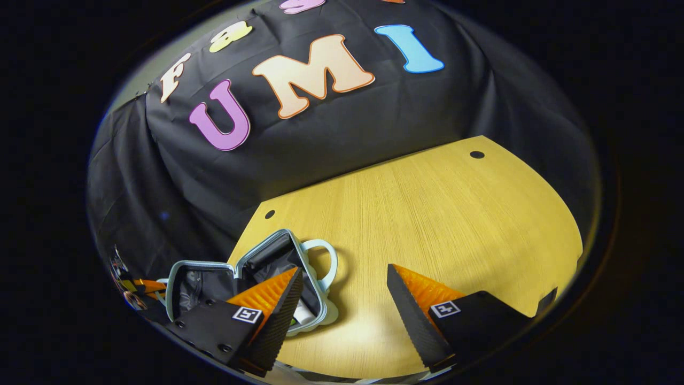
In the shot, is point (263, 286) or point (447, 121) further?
point (447, 121)

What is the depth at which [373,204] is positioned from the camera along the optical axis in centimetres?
50.7

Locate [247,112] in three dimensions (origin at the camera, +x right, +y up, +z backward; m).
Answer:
(-0.352, 0.365, -0.488)

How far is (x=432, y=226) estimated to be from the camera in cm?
35.6

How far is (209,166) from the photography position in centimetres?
61.9

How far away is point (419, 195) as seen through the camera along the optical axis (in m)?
0.456

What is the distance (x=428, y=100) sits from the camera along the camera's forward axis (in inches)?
18.34

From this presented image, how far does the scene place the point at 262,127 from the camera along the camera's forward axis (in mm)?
537

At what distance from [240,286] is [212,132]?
665mm

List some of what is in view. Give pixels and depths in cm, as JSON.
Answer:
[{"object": "light-blue suitcase", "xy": [278, 251], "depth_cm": 43.9}, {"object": "wooden table", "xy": [438, 214], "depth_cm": 37.4}, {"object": "loop handle", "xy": [325, 259], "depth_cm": 40.1}]

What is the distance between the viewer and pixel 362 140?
1.939ft

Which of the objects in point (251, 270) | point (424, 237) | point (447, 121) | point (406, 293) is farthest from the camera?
point (447, 121)

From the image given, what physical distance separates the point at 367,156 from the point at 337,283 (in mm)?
507

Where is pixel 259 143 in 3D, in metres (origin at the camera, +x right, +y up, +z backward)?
(-0.319, 0.243, -0.576)

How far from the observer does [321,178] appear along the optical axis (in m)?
0.707

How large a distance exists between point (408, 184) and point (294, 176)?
45.2 cm

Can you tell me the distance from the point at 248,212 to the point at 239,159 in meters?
0.350

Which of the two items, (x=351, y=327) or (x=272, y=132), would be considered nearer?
(x=351, y=327)
